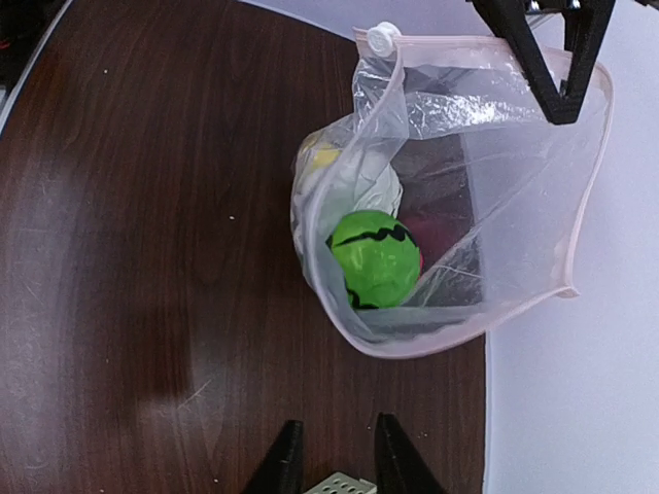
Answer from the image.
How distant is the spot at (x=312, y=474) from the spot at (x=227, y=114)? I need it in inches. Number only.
17.2
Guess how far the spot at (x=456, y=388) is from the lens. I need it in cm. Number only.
47.2
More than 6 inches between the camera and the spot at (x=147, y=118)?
yes
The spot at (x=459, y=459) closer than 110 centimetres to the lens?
yes
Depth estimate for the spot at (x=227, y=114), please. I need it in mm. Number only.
394
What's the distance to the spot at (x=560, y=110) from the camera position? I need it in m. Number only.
0.142
